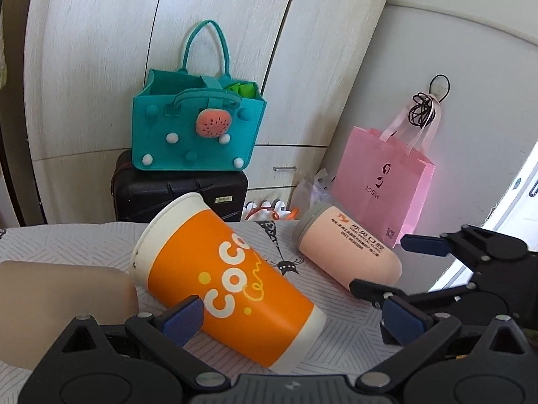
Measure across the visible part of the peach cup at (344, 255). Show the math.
True size ~ 6.0 cm
Endpoints: (329, 275), (365, 229)
Apparent size = sqrt((365 - 329)**2 + (275 - 229)**2) = 58 px
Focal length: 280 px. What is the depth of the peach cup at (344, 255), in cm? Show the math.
Depth = focal length * true size / apparent size = 280 * 6.0 / 58 = 29.0 cm
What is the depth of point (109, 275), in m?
0.142
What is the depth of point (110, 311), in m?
0.131
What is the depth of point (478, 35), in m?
0.476
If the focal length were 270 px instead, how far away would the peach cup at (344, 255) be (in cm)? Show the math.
Depth = focal length * true size / apparent size = 270 * 6.0 / 58 = 27.9 cm
